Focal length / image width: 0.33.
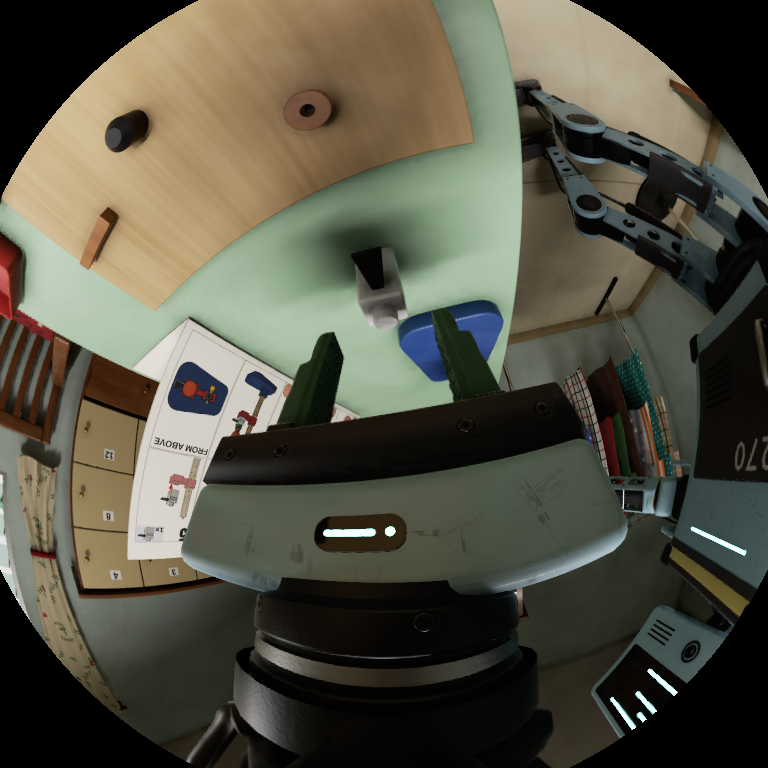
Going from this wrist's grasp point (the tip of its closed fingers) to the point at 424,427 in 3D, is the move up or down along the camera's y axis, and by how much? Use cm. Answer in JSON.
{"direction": "down", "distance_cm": 4.0}

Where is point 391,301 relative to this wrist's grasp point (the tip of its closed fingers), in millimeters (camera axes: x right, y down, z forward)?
(4, -24, 10)

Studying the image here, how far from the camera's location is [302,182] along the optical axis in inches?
4.34

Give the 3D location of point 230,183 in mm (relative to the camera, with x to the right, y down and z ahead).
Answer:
(-89, -116, 97)

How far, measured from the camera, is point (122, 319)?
0.556 feet

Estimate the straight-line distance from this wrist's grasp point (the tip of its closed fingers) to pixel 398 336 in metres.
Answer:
0.131

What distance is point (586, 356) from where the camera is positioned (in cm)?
152.9

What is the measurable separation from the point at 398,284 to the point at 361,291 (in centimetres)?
2.5

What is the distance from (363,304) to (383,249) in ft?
0.169

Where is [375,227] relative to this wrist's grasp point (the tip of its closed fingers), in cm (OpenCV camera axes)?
(-0.7, -8.0, 0.7)

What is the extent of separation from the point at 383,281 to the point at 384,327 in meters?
0.031

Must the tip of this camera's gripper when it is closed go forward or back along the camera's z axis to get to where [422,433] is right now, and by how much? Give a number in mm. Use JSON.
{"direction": "back", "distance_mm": 89}

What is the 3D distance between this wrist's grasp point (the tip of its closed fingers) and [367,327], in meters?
0.128

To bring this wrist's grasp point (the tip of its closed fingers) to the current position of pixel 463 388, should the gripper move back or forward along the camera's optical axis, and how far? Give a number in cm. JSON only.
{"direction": "back", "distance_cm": 6.3}

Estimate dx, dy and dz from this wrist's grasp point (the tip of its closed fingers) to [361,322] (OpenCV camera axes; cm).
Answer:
(-2.4, -3.5, 11.3)

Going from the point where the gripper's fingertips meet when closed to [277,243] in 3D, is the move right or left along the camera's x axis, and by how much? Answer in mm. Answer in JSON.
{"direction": "left", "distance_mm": 78}

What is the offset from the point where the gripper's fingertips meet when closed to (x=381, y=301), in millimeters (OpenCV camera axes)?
(-2, -24, 9)

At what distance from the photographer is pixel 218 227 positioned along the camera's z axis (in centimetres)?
12.2

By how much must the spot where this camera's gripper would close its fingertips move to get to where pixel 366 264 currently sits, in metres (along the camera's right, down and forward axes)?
(-0.011, -0.041, -0.009)

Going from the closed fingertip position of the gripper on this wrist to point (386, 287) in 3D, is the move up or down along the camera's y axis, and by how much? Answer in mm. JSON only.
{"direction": "up", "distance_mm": 33}
